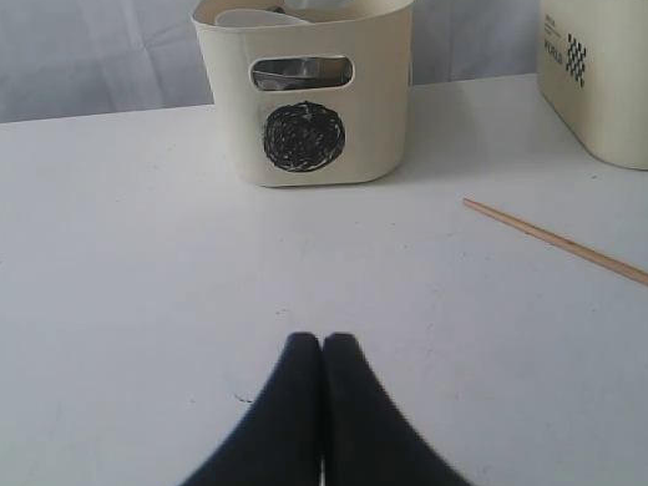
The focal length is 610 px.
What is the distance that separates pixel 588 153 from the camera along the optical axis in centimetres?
53.8

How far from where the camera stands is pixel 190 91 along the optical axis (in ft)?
2.520

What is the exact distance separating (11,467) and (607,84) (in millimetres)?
474

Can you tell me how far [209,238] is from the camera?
0.476 meters

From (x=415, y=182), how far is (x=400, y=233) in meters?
0.079

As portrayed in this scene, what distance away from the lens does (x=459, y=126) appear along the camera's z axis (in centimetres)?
60.6

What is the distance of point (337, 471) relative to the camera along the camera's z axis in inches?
3.10

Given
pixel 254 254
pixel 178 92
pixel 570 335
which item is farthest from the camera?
pixel 178 92

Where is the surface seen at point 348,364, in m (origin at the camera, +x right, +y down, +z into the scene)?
(0.004, 0.020, 0.102)

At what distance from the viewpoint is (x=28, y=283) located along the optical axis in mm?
446

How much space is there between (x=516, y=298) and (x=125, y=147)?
16.78 inches

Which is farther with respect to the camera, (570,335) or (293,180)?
(293,180)

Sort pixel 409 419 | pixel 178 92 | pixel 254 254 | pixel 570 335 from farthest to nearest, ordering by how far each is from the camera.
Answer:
pixel 178 92 > pixel 254 254 > pixel 570 335 > pixel 409 419

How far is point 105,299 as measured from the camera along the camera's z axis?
422mm

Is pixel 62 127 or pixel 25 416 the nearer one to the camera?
pixel 25 416

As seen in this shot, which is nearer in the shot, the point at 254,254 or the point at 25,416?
the point at 25,416

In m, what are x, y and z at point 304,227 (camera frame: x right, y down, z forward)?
(-0.015, -0.012, 0.478)

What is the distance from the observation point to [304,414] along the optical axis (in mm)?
87

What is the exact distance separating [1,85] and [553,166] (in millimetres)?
655

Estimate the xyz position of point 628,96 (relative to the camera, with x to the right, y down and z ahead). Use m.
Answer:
(0.231, -0.111, 0.468)

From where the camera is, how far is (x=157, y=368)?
36.3cm

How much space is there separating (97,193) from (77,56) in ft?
0.918

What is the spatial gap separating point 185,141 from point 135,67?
0.609 feet
